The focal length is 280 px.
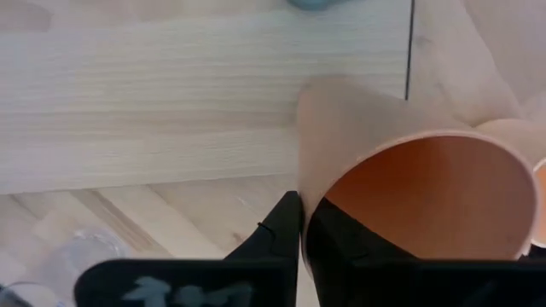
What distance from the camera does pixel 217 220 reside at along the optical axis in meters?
0.30

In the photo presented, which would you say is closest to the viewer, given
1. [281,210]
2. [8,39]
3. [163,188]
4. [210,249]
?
[281,210]

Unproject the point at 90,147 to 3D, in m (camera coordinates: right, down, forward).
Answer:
(-0.153, -0.006, 0.228)

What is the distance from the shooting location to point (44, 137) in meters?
0.23

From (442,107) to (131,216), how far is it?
1.109 ft

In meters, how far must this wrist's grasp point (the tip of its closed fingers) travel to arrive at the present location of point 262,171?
0.13

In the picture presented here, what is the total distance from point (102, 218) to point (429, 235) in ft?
1.03

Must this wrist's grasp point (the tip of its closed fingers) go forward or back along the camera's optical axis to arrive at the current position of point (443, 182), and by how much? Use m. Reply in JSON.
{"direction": "forward", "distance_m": 0.020}

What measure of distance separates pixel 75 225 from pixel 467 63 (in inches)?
17.02

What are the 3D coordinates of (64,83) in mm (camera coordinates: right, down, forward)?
(-161, -55, 210)

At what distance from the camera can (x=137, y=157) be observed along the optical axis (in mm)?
232

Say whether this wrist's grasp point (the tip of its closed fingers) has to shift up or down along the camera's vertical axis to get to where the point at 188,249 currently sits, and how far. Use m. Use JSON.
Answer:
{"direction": "down", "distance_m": 0.090}

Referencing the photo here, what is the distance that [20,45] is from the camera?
200mm

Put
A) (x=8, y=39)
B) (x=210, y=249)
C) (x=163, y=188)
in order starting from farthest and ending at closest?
(x=210, y=249) > (x=163, y=188) > (x=8, y=39)

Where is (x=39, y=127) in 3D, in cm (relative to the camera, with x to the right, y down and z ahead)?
(-19.0, -2.2, 22.1)

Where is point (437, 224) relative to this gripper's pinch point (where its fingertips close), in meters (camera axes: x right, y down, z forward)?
(0.064, 0.013, 0.016)

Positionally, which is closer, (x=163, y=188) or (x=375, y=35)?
(x=375, y=35)

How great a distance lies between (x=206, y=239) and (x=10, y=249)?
22.2cm

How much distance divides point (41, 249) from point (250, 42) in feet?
1.08

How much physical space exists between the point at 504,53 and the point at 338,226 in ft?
0.94

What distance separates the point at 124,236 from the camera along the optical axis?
307 mm

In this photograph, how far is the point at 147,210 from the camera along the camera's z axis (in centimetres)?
29.7

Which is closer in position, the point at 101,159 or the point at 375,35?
the point at 375,35

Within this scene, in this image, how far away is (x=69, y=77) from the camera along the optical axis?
0.21 m

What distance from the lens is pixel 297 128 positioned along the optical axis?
0.23 m

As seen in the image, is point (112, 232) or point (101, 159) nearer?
point (101, 159)

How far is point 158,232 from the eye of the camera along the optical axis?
1.005ft
